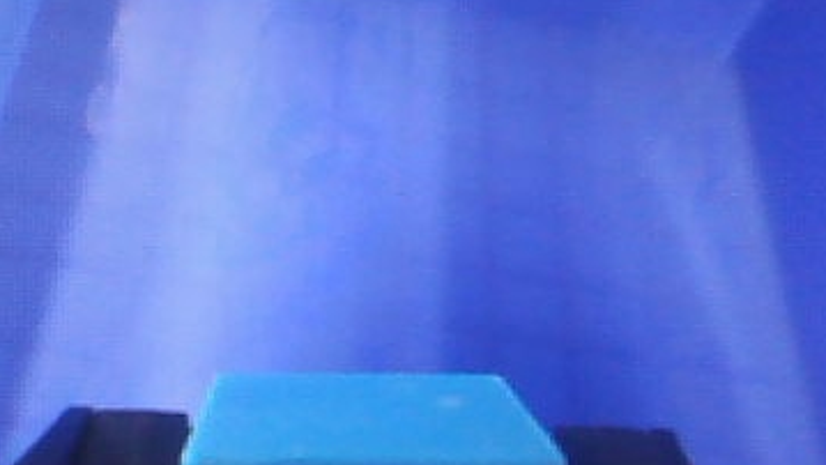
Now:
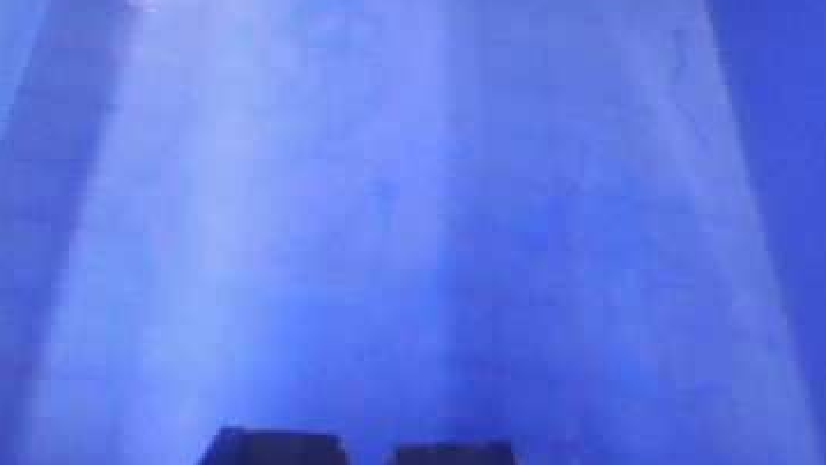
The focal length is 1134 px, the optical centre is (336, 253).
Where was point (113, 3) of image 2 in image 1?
[72, 121]
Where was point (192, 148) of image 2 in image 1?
[155, 305]
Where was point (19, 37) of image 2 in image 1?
out of view
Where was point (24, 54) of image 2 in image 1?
out of view
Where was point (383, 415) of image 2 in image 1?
out of view
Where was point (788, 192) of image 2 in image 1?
out of view
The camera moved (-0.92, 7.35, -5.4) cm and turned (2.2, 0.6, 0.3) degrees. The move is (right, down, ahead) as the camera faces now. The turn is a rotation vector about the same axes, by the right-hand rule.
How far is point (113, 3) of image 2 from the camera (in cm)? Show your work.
Same point in image 1: (72, 121)
Lens distortion: small
Corrected for the turn = (72, 121) rotated by (-2.2, -0.6, -0.3) degrees = (60, 166)
Shift in y = 166 - 3 = 163 px
Pixels from centre = 166 - 253 = -87 px
Depth = (focal length · move down - pixels from centre · move ahead) / shift = (1134 · 7.35 - (-87) · (-5.4)) / 163 = (8334.9 - 469.8) / 163 = 7865.1 / 163 = 48.3 cm
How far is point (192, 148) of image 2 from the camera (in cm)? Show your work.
Same point in image 1: (155, 305)
Lens distortion: small
Corrected for the turn = (155, 305) rotated by (-2.2, -0.6, -0.3) degrees = (143, 350)
Shift in y = 350 - 148 = 202 px
Pixels from centre = 350 - 253 = 97 px
Depth = (focal length · move down - pixels from centre · move ahead) / shift = (1134 · 7.35 - 97 · (-5.4)) / 202 = (8334.9 - (-523.8)) / 202 = 8858.7 / 202 = 43.9 cm
